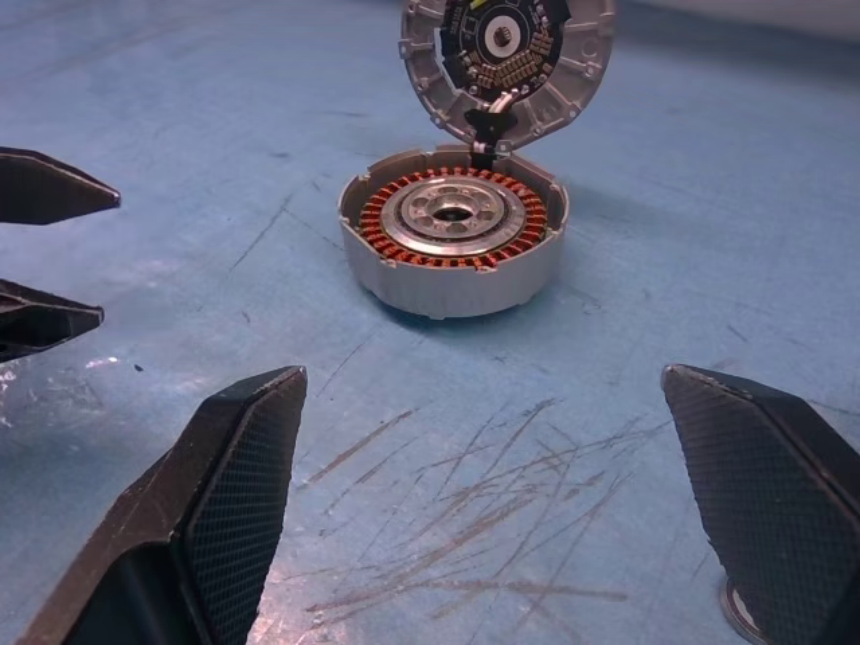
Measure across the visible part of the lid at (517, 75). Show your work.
Real size ≈ 8.6 cm
Edge pixels: (409, 75), (601, 75)
Size in the image = 601 - 409 = 192 px
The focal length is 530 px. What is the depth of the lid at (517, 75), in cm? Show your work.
Depth = focal length × real size / size in the image = 530 × 8.6 / 192 = 23.7 cm
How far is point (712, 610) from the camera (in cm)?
14.3
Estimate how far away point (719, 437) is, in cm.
8.7
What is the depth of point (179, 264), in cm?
25.0
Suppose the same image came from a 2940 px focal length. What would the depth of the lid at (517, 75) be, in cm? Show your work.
Depth = focal length × real size / size in the image = 2940 × 8.6 / 192 = 131.7 cm
